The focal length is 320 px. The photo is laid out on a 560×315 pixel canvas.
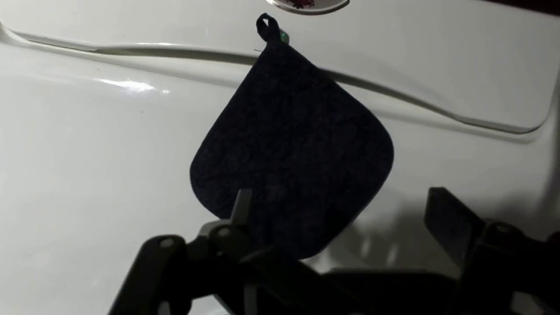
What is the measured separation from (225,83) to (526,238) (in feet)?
0.774

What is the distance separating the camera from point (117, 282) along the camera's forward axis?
33.9 cm

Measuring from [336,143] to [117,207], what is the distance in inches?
8.63

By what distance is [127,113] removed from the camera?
286 mm

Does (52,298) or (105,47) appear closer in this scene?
(105,47)

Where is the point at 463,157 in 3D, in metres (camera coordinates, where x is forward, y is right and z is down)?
(0.300, 0.170, -0.001)

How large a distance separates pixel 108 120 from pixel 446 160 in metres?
0.311

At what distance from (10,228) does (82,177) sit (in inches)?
3.87

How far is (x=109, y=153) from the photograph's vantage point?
0.296 meters

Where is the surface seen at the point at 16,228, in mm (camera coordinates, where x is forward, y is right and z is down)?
(320, -264, 69)

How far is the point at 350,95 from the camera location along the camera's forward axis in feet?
0.922

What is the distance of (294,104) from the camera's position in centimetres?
27.7

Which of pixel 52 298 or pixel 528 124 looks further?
pixel 52 298

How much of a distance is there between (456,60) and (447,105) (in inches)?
1.54

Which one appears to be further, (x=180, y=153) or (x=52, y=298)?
(x=52, y=298)

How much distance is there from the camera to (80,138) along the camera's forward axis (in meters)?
0.292

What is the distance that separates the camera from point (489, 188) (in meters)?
0.308

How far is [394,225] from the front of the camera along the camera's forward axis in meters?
0.320

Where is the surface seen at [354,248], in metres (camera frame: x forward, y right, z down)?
(0.327, 0.074, 0.091)

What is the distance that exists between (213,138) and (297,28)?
0.396 feet

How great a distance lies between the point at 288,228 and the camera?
31.3cm
